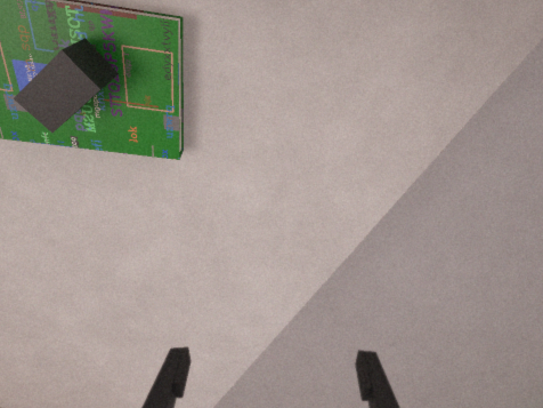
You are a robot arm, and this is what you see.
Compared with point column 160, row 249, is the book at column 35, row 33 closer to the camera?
Yes.
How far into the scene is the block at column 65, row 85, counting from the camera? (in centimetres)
28 cm.
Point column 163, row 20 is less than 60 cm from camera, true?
Yes.
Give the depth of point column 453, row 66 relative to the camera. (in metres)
0.34 m.
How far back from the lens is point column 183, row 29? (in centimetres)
32 cm.
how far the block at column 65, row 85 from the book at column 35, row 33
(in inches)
2 in.
